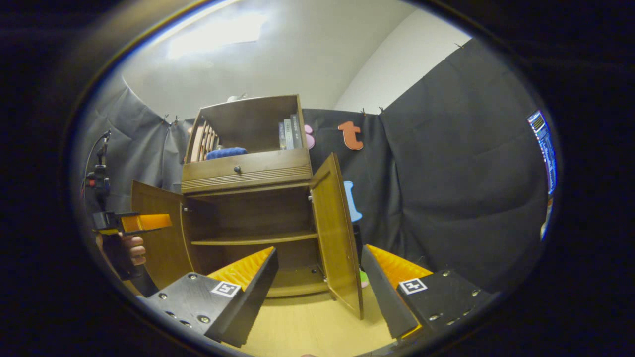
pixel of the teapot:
not in view
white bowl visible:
no
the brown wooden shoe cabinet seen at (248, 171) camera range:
55.8 cm
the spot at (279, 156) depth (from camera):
60.2 cm
